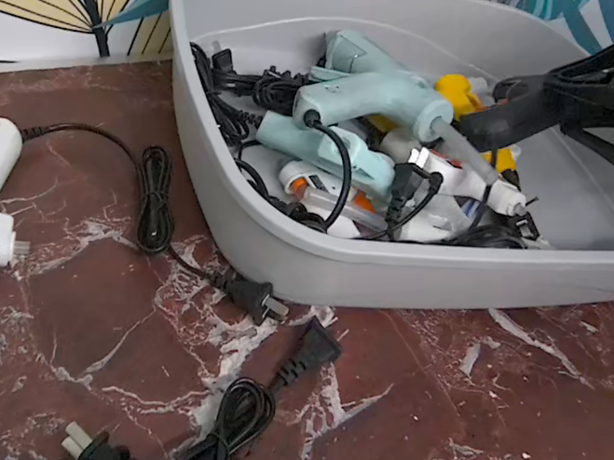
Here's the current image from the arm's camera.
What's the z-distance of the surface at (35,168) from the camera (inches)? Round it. 17
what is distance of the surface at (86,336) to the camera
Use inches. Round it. 15
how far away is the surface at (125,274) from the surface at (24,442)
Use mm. 120
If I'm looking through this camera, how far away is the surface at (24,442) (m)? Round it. 0.32
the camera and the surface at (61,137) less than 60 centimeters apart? Yes.
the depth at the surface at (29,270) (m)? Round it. 0.38
